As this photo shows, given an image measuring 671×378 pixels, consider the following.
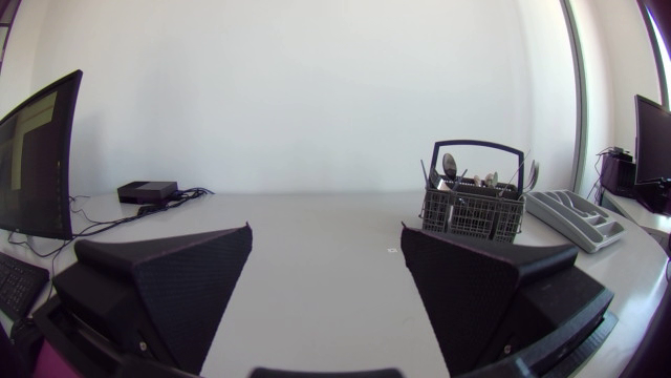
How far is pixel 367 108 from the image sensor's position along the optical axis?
0.761 m

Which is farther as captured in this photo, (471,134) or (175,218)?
(471,134)

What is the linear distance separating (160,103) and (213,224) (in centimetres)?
55.5

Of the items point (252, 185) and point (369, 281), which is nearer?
point (369, 281)

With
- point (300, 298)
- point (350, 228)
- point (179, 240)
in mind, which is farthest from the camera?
point (350, 228)

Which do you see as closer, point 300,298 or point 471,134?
point 300,298

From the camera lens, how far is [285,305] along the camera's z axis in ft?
0.972

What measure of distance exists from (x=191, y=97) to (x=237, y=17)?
332 mm

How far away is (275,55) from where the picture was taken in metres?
0.712

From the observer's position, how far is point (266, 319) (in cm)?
26.5

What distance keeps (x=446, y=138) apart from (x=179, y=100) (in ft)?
3.249

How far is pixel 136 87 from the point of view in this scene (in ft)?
2.316

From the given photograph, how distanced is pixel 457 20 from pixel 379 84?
45.2 centimetres

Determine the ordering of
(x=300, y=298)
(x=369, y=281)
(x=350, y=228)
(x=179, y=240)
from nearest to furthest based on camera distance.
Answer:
(x=179, y=240)
(x=300, y=298)
(x=369, y=281)
(x=350, y=228)

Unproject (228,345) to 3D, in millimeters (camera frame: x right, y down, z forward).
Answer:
(-117, 210, 211)

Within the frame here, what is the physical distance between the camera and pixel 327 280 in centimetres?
35.6

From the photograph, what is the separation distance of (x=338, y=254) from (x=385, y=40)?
688 mm

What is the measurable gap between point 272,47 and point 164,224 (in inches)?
25.16

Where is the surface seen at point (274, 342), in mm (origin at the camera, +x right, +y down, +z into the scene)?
(-62, 205, 227)

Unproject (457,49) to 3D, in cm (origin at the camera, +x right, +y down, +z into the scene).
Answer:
(49.8, -45.8, 71.3)

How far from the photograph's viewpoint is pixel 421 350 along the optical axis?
0.203 metres

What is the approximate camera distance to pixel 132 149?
762 millimetres

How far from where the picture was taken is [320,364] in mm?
197
